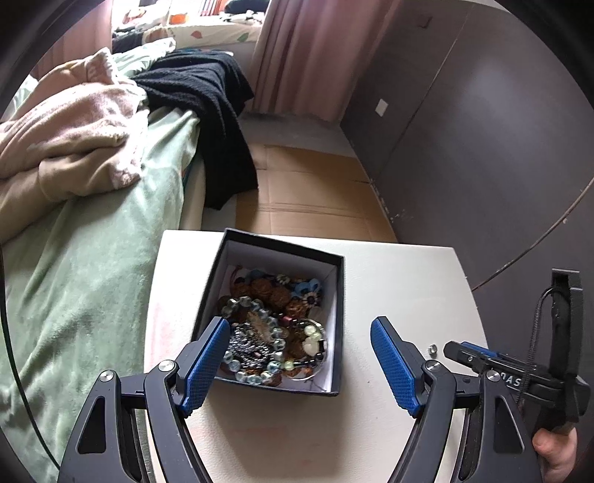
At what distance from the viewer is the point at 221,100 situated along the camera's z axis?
1.558 feet

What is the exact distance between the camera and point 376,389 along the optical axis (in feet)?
0.631

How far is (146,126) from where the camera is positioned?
12.21 inches

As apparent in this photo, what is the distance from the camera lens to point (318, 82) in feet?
3.641

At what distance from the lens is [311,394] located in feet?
0.437

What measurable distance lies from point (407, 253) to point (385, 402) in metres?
0.202

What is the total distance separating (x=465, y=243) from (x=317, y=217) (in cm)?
57.5

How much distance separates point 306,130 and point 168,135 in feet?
3.896

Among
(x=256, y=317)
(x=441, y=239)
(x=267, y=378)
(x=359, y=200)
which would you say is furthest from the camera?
(x=359, y=200)

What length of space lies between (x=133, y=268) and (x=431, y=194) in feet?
3.012

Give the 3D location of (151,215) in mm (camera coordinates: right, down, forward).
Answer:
(-184, -53, 240)

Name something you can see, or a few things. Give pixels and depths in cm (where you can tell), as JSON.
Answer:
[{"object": "bed", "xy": [92, 260]}, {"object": "open black box", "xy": [336, 323], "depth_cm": 17.1}]

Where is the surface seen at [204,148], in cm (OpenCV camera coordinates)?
(-25.0, -29.0, 51.5)

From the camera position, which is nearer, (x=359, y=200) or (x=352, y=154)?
(x=359, y=200)

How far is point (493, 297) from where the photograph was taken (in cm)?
49.2

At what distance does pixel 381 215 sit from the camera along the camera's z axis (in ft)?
3.371

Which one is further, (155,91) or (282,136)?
(282,136)

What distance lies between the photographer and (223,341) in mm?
102
